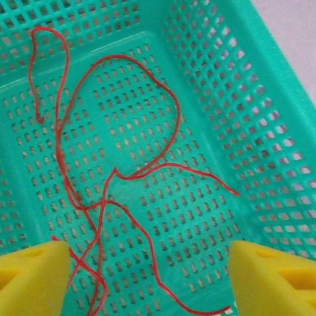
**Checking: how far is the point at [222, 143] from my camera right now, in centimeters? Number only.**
25.0

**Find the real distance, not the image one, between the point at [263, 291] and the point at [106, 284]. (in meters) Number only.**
0.197

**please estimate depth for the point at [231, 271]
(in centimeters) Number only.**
9.2

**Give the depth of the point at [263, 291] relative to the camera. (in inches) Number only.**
2.7

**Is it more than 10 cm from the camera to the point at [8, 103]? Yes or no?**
yes

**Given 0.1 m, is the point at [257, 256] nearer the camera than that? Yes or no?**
yes

